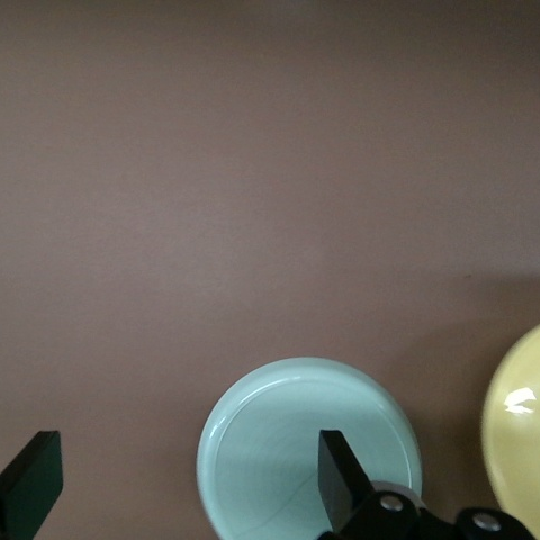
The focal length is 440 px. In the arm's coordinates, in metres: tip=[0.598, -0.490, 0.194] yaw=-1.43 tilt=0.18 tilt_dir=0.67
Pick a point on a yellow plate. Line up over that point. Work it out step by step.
Yellow plate: at (534, 432)
Spot straight below the gripper: (228, 365)
Gap right in the image ≈ 0.220 m
Gap up in the image ≈ -0.043 m
Image right, in the arm's axes = (cos(yaw), sin(yaw)) = (cos(-1.43), sin(-1.43)) = (0.140, -0.990)
Image up, in the arm's axes = (-sin(yaw), cos(yaw)) = (0.990, 0.140)
Move = gap right × image right + gap up × image up = 0.220 × (0.140, -0.990) + (-0.043) × (0.990, 0.140) = (-0.012, -0.224) m
Target = tip + move = (0.598, -0.490) + (-0.012, -0.224) = (0.586, -0.714) m
Length of the move = √((-0.012)² + (-0.224)²) = 0.224 m
Lined up before moving (within 0.02 m)? 0.224 ≥ 0.02, so no
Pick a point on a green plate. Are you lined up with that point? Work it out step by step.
Green plate: at (287, 439)
Spot straight below the gripper: (228, 365)
Gap right in the image ≈ 0.046 m
Gap up in the image ≈ -0.053 m
Image right, in the arm's axes = (cos(yaw), sin(yaw)) = (cos(-1.43), sin(-1.43)) = (0.140, -0.990)
Image up, in the arm's axes = (-sin(yaw), cos(yaw)) = (0.990, 0.140)
Move = gap right × image right + gap up × image up = 0.046 × (0.140, -0.990) + (-0.053) × (0.990, 0.140) = (-0.046, -0.053) m
Target = tip + move = (0.598, -0.490) + (-0.046, -0.053) = (0.552, -0.543) m
Length of the move = √((-0.046)² + (-0.053)²) = 0.070 m
Lined up (within 0.02 m)? 0.070 ≥ 0.02, so no
